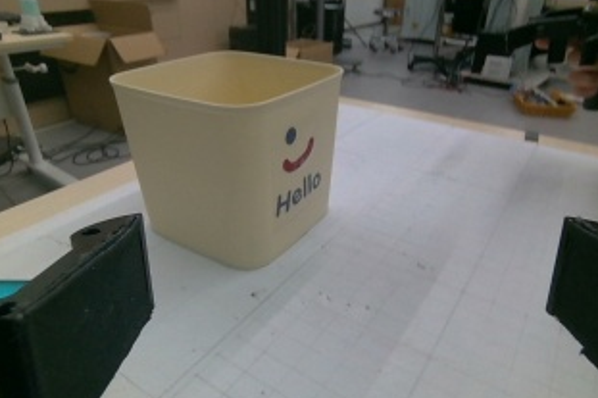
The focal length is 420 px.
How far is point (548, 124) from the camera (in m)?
2.350
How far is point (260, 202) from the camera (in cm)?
32.5
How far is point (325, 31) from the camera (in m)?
3.250
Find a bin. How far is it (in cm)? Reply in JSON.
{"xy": [227, 152], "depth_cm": 29.6}
